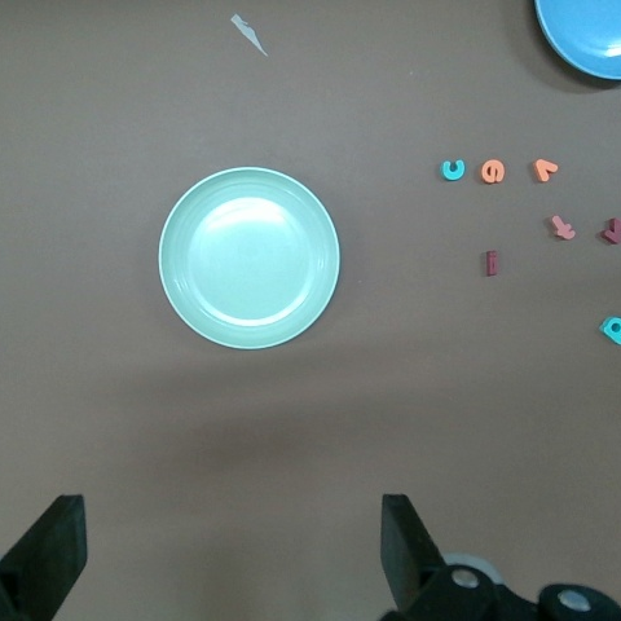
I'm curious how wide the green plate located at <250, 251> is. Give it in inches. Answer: roughly 7.7 inches
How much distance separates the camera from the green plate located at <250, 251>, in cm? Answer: Somewhere near 56.5 centimetres.
